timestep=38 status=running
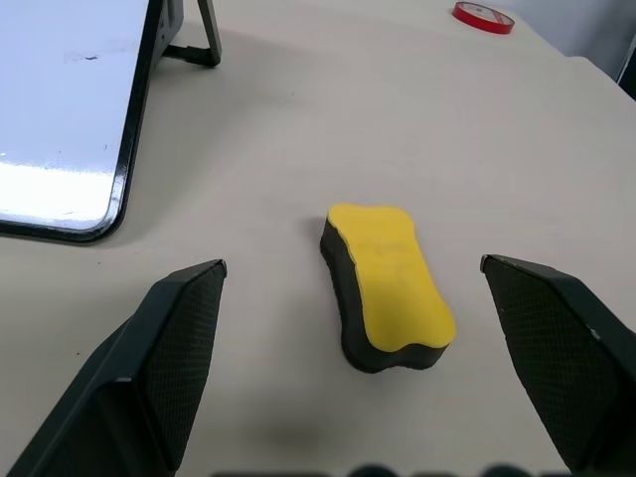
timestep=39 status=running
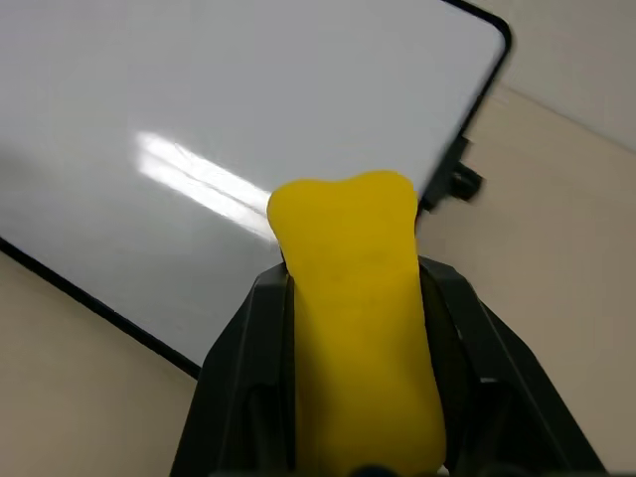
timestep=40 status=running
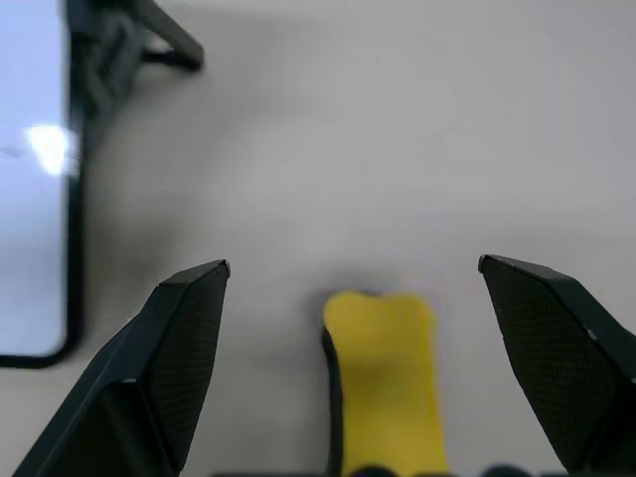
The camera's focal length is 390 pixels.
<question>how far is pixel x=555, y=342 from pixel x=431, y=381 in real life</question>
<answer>approx. 6.4 cm</answer>
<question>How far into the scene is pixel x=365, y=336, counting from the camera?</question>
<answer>approx. 13.0 cm</answer>
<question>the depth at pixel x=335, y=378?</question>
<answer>approx. 13.1 cm</answer>
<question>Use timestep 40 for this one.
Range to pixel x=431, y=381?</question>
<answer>approx. 13.0 cm</answer>
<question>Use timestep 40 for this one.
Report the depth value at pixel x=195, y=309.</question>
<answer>approx. 7.7 cm</answer>
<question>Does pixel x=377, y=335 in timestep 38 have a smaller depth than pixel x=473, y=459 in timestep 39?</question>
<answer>no</answer>
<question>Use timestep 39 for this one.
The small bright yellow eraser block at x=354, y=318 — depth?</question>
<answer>approx. 8.1 cm</answer>
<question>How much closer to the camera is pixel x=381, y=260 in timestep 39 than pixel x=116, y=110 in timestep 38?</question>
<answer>6.6 cm</answer>
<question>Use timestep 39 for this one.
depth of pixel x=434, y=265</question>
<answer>approx. 8.8 cm</answer>
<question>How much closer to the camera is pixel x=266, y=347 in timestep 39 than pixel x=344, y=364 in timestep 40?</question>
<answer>6.5 cm</answer>
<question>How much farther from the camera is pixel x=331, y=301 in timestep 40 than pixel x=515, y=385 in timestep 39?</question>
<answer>8.1 cm</answer>
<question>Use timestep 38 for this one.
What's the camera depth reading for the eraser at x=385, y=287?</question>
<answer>approx. 13.7 cm</answer>
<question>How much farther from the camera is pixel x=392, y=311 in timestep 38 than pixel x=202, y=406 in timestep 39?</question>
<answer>7.1 cm</answer>
